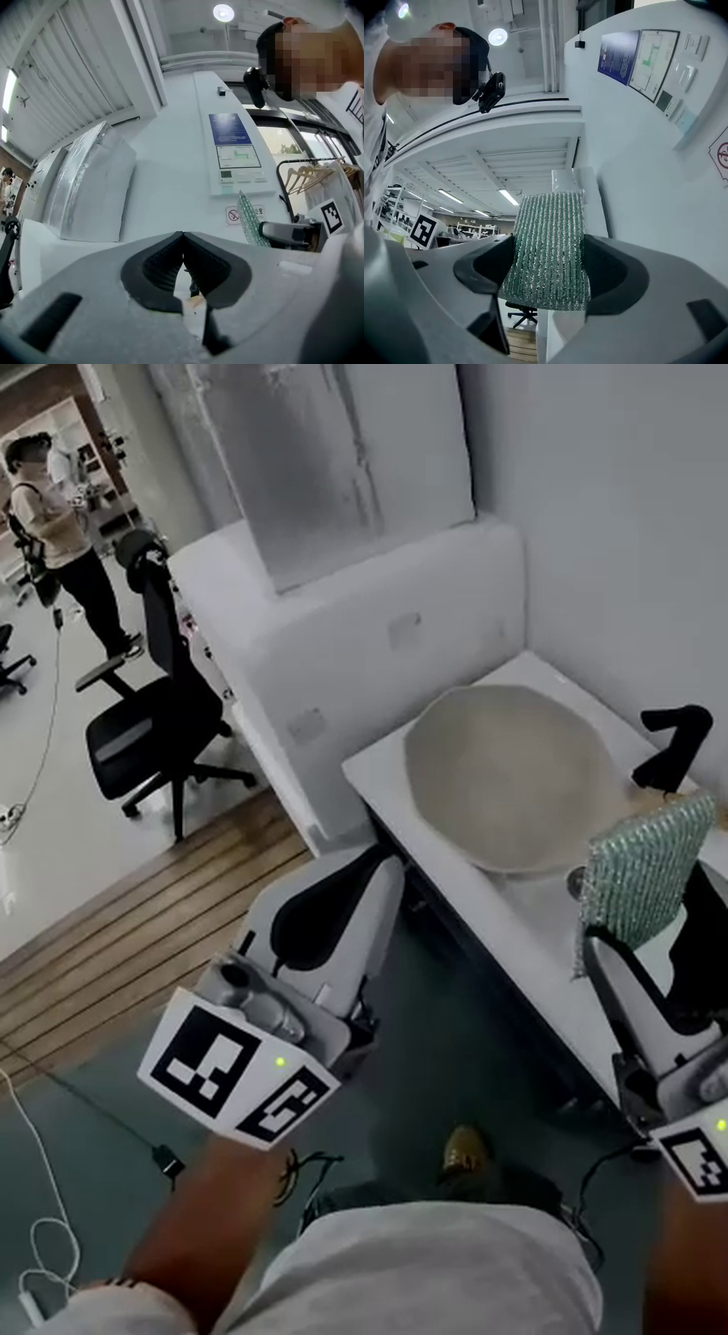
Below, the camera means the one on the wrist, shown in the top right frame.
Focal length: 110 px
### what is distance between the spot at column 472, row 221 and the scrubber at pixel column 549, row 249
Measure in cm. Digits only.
710.4

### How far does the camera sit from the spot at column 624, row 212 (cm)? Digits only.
52.6

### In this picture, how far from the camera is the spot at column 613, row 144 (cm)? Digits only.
63.9

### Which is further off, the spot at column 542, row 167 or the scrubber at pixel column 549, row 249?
spot at column 542, row 167

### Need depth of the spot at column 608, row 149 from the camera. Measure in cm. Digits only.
70.4

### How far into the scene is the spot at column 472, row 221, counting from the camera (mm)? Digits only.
5338

